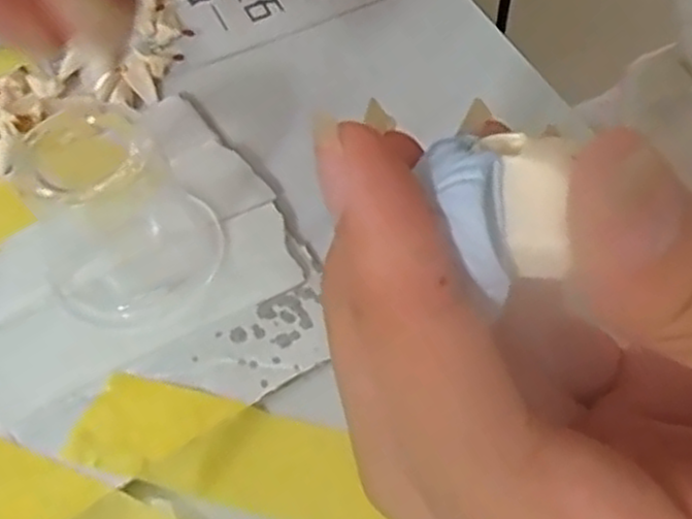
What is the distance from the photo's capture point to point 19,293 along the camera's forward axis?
0.17 meters

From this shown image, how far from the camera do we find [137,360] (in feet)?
0.54

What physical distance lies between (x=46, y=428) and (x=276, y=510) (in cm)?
4.9

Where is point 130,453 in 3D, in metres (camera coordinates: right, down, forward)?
(-0.041, 0.037, 0.154)

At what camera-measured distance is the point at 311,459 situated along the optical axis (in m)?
0.15

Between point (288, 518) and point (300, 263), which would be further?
point (300, 263)

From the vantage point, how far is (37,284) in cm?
17.6

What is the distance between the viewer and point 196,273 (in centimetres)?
17.4

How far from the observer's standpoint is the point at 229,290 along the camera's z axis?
0.17m

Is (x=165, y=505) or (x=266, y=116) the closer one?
(x=165, y=505)

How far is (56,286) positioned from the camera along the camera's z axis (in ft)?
0.57

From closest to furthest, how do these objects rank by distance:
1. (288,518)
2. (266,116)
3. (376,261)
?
1. (376,261)
2. (288,518)
3. (266,116)

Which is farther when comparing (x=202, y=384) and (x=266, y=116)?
(x=266, y=116)

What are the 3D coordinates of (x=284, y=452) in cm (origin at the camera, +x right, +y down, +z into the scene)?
(-1.2, 3.7, 15.4)

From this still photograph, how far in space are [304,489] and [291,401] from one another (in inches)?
0.69

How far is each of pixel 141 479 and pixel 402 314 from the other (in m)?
0.09

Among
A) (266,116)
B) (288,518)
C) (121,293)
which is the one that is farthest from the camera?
(266,116)

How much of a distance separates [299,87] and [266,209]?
0.04 m

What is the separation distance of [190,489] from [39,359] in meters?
0.04

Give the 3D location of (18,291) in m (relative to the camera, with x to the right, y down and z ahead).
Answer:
(-0.071, 0.007, 0.176)

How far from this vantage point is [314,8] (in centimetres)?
23.0

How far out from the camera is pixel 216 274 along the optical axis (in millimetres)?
174

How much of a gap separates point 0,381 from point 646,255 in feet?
0.43
